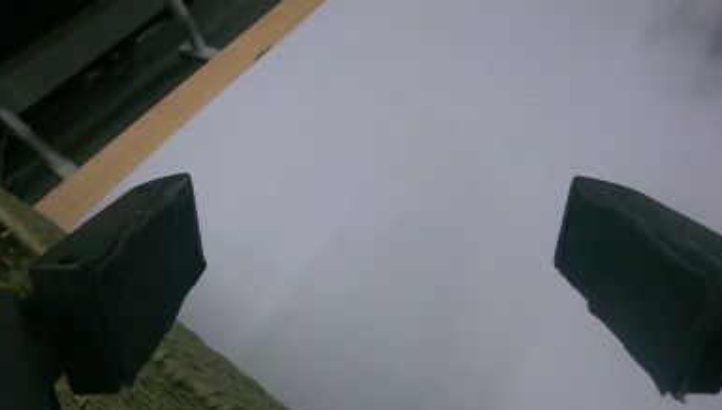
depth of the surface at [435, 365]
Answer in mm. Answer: 233
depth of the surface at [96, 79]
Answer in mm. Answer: 1792
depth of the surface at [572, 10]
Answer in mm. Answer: 415
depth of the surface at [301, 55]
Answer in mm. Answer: 459
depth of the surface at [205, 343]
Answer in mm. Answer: 266
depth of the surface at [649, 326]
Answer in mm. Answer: 72
